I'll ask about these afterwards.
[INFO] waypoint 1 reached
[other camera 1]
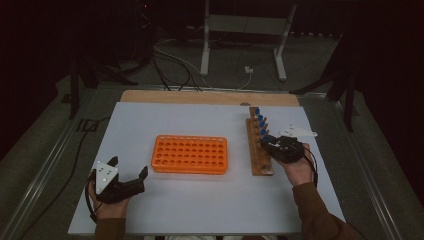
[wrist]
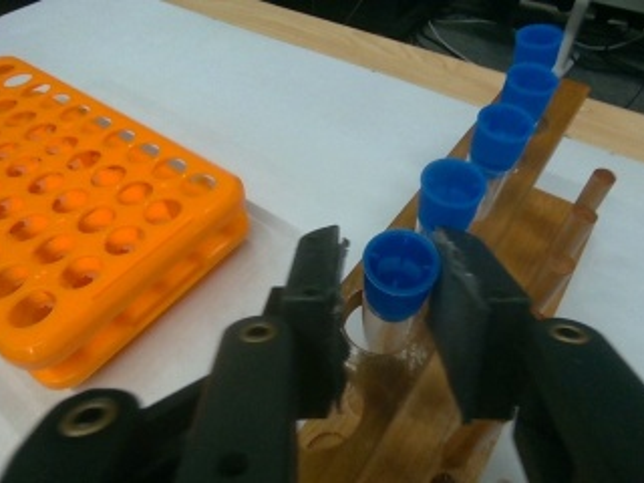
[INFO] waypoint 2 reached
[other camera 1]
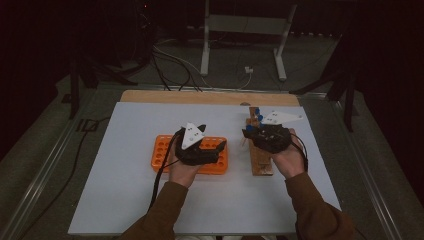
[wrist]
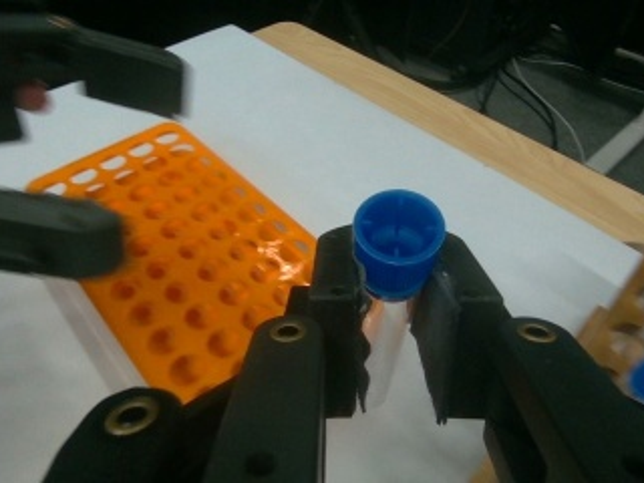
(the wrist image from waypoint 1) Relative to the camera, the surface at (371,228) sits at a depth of 264 mm.
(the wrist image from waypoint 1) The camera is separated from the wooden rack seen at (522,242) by 231 mm.
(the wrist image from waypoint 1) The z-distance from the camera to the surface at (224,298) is 238 mm.
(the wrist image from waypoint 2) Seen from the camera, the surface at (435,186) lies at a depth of 380 mm.
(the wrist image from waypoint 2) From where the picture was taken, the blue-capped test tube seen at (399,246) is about 77 mm away.
